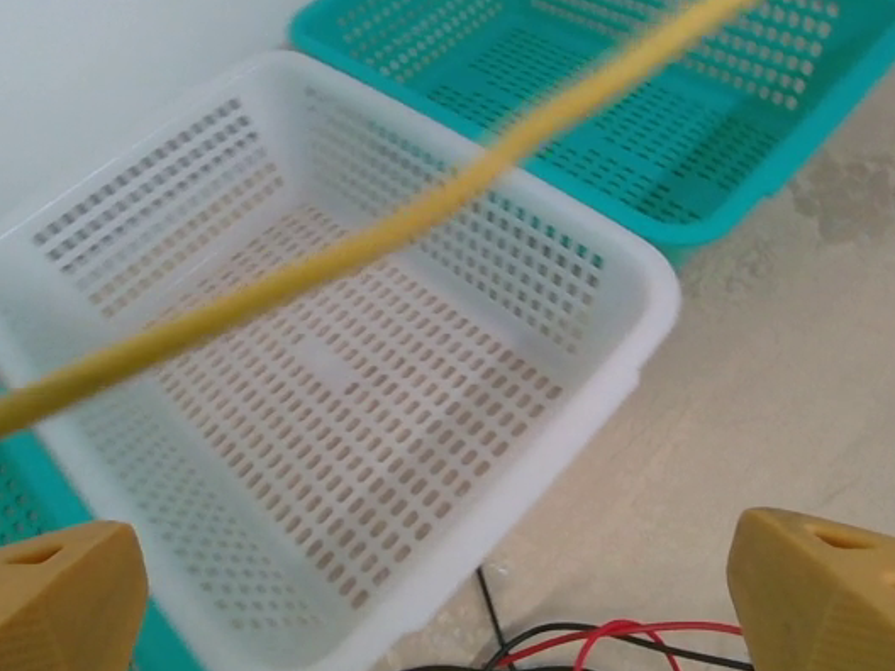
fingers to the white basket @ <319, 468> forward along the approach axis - 235 mm.
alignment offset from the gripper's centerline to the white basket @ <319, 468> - Left 64 mm; down 185 mm.
